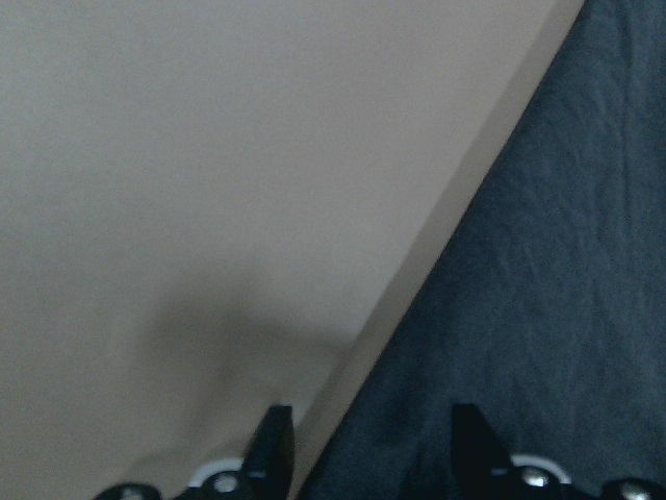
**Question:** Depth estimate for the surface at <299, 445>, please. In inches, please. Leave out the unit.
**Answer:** 6.1

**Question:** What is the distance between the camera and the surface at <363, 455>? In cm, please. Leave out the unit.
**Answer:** 15.8

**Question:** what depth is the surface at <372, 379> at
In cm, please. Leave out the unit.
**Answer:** 16.5

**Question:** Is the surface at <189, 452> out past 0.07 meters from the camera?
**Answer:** yes

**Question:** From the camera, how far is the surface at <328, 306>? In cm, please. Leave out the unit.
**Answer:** 16.2

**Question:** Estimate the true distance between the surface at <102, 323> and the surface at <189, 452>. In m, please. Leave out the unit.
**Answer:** 0.046

